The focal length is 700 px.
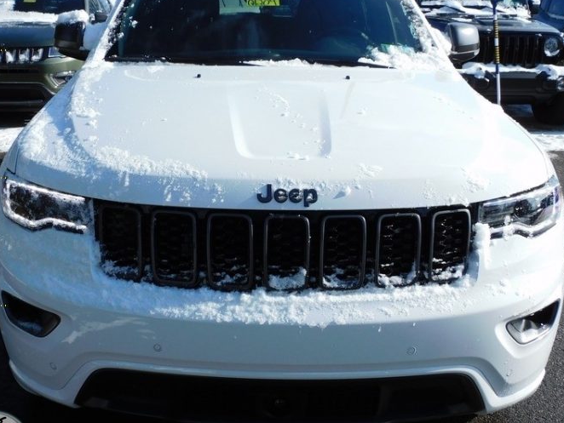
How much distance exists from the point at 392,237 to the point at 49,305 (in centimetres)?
102

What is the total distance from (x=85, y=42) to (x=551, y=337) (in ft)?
8.92

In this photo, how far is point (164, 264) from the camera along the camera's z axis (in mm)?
2059

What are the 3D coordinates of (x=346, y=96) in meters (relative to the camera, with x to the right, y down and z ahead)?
(0.25, -0.45, 2.72)

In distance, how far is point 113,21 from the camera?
3558 millimetres

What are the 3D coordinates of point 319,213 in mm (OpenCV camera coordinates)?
(108, 4, 2031)

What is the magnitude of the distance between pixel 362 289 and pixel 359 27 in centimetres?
187

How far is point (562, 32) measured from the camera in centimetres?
852

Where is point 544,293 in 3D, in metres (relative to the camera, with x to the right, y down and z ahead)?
(0.80, 0.25, 2.21)

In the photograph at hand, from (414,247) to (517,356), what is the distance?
46 cm

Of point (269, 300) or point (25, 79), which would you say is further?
point (25, 79)

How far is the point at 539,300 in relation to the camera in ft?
7.20

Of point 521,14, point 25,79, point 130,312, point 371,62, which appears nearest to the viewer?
point 130,312

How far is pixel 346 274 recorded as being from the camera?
2086 mm

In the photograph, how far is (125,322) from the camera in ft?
6.44

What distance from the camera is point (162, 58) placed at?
3282 millimetres

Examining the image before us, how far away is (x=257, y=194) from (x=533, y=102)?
7.06 meters

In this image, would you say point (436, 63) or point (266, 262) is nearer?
point (266, 262)

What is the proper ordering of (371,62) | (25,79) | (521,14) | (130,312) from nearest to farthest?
(130,312), (371,62), (25,79), (521,14)

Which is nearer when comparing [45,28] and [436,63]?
[436,63]

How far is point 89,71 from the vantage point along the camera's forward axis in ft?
10.1

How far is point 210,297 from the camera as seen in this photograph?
2.01m

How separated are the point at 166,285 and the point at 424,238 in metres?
0.77
